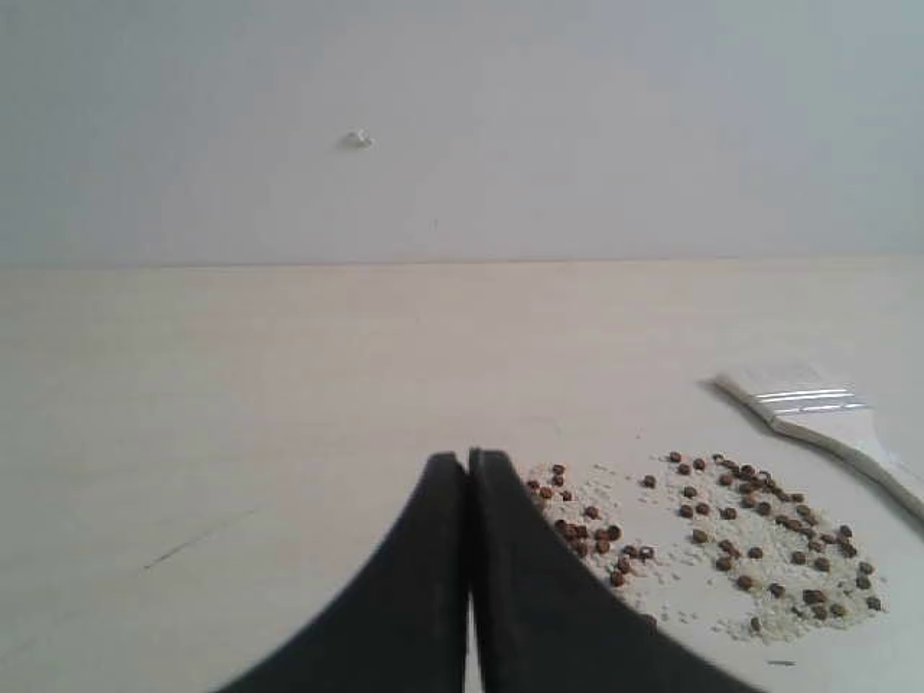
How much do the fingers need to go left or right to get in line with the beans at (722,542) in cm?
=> right by 15.3
